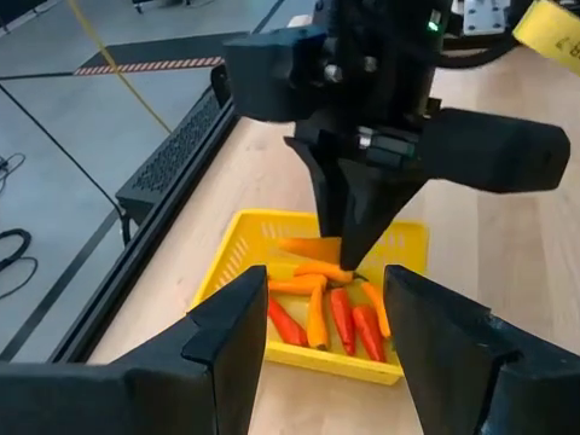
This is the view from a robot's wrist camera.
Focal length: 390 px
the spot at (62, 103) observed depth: 2806 mm
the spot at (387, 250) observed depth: 300 mm
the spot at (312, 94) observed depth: 159 mm
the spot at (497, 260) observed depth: 307 mm
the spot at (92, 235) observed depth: 1759 mm
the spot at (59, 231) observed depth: 1828 mm
